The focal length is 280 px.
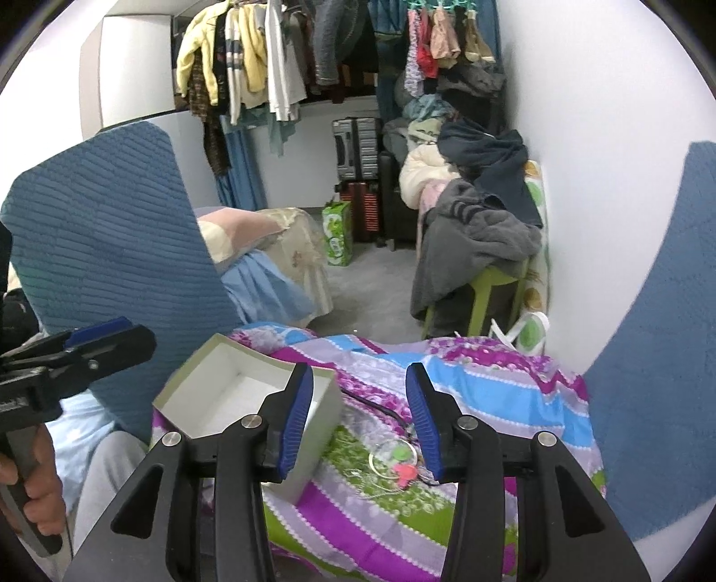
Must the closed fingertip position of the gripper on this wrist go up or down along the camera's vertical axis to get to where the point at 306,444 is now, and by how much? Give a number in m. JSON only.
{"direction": "down", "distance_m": 0.140}

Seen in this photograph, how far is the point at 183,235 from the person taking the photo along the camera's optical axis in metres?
0.415

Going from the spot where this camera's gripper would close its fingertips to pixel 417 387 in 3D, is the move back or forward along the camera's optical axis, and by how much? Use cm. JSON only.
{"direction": "back", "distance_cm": 2.8}

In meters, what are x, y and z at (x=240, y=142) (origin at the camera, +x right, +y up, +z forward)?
(-1.006, 1.369, 1.973)

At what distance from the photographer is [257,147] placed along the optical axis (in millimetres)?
2122

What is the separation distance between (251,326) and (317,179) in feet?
6.547

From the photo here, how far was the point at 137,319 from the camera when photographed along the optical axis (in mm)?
339

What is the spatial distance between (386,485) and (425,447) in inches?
12.19

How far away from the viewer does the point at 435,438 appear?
0.241 feet

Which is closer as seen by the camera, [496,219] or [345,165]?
[496,219]

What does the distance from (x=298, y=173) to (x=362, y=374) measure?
7.209 ft

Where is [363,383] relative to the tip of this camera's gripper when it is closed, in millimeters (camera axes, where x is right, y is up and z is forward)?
(12, -108, 328)

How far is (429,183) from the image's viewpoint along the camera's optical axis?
3.439 feet

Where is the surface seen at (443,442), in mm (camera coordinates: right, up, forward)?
(26, -43, 71)

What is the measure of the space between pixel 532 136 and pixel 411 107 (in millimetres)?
755

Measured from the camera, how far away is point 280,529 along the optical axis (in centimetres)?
25.9

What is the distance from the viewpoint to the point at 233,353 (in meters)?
0.453

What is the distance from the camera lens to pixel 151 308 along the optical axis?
36.5 cm

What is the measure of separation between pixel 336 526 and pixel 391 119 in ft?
6.616

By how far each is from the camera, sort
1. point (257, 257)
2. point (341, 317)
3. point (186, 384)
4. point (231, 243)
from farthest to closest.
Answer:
point (341, 317) → point (257, 257) → point (231, 243) → point (186, 384)

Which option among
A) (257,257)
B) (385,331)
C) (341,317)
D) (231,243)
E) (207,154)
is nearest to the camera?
(231,243)

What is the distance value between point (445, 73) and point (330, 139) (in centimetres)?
121.3

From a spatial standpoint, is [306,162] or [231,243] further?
[306,162]

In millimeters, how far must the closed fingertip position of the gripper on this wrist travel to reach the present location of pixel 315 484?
290

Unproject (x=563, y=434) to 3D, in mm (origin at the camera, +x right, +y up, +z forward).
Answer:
(334, -217, 306)

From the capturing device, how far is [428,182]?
1.050 meters

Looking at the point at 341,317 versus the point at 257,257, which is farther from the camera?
the point at 341,317
